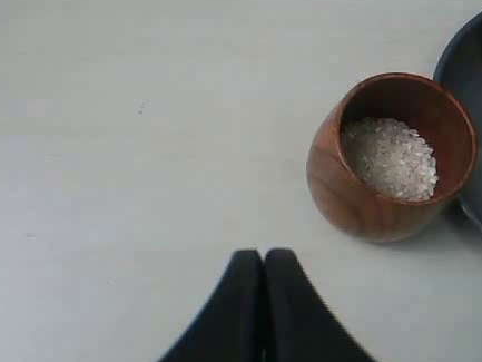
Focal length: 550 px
* **the bowl at (377, 217) - width:** 8.7 cm
* **camera depth of the bowl at (377, 217):** 25.3 cm
